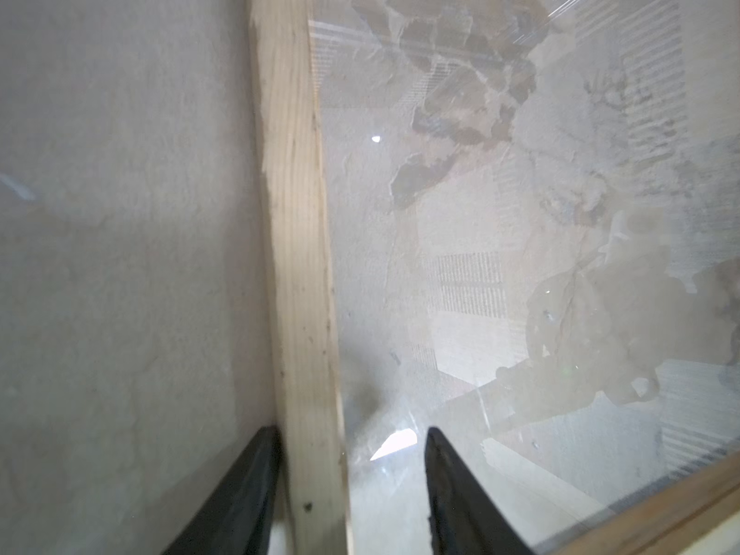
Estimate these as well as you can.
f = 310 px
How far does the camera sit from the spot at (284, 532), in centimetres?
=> Close to 9.4 centimetres.
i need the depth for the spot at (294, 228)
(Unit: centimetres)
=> Roughly 8.4 centimetres from the viewpoint.
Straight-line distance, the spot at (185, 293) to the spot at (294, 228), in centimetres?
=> Just about 3.7 centimetres.
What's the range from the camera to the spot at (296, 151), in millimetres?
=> About 85 millimetres from the camera.
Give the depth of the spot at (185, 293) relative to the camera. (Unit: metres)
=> It's 0.086 metres away.
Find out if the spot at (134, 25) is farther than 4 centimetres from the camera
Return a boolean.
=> True
